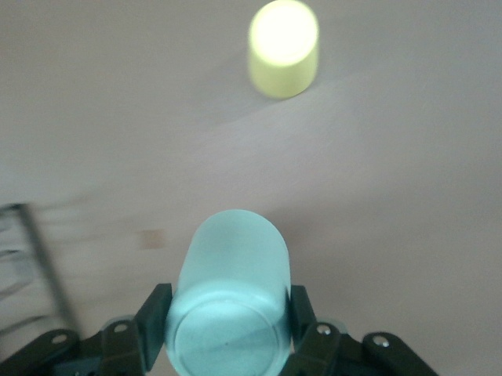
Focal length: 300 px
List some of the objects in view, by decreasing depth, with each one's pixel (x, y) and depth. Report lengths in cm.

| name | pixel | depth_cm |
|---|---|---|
| black metal rack | [30, 257] | 38.0 |
| yellow-green plastic cup | [283, 41] | 25.7 |

